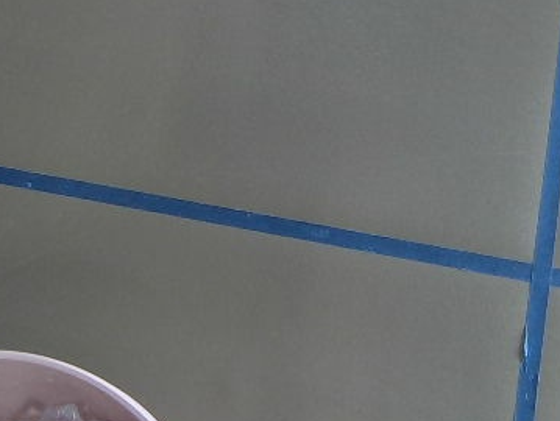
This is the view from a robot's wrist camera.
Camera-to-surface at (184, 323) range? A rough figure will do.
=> The z-distance from the camera to the surface at (184, 323) is 399 millimeters.
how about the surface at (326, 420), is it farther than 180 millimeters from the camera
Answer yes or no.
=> yes
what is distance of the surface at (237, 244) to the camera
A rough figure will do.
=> In this image, the depth of the surface at (237, 244) is roughly 404 millimeters.
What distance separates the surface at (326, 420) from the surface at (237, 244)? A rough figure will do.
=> The real-world distance between the surface at (326, 420) and the surface at (237, 244) is approximately 104 millimeters.
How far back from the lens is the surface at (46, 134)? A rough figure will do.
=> From where the picture was taken, the surface at (46, 134) is about 414 millimeters away.
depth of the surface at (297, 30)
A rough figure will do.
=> Along the camera's viewing axis, the surface at (297, 30) is 418 millimeters out.
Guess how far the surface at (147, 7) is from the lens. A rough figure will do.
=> The z-distance from the camera to the surface at (147, 7) is 422 millimeters.
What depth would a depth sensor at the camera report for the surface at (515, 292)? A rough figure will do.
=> The surface at (515, 292) lies at roughly 398 millimeters from the camera.
